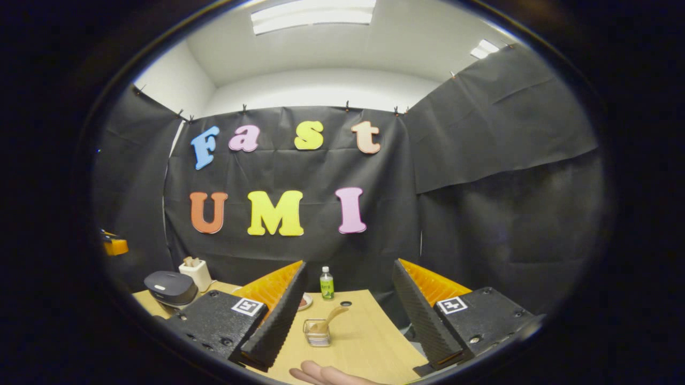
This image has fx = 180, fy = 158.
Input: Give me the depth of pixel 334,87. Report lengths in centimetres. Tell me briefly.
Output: Pixel 334,87 lies at roughly 128.6 centimetres from the camera.
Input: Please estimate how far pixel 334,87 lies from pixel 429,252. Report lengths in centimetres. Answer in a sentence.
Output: The direct distance between pixel 334,87 and pixel 429,252 works out to 167.6 centimetres.
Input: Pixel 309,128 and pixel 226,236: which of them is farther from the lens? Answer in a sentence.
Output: Between pixel 309,128 and pixel 226,236, the one lying at greater depth is pixel 309,128.
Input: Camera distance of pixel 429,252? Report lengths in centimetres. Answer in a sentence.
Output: From the viewpoint of this photo, pixel 429,252 is 91.7 centimetres away.
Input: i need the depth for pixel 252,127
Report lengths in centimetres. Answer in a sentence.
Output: The estimated depth of pixel 252,127 from the camera is 106.0 centimetres.
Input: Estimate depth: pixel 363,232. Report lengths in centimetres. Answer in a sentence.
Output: The distance from the camera to pixel 363,232 comes out to 104.6 centimetres.
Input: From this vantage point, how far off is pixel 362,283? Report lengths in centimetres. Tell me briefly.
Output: Pixel 362,283 has a depth from the camera of 97.9 centimetres.
